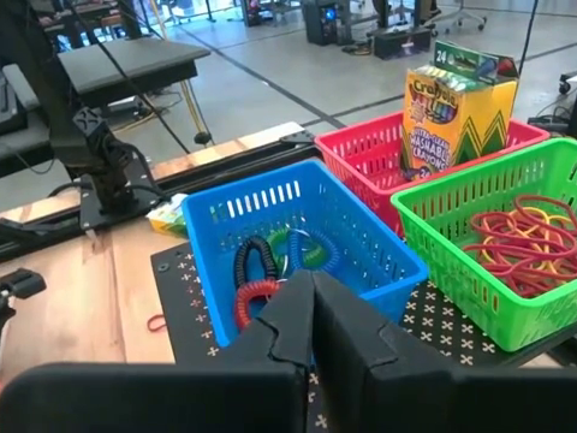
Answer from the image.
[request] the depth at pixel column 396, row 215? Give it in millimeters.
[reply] ~273 mm
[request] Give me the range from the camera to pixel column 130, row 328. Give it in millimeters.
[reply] ~450 mm
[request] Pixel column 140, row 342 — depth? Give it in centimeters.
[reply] ~43.2 cm
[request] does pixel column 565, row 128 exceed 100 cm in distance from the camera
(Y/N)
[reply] Y
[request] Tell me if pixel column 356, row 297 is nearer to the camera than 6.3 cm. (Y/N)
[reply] N
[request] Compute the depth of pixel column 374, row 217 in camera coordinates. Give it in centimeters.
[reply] ~24.3 cm
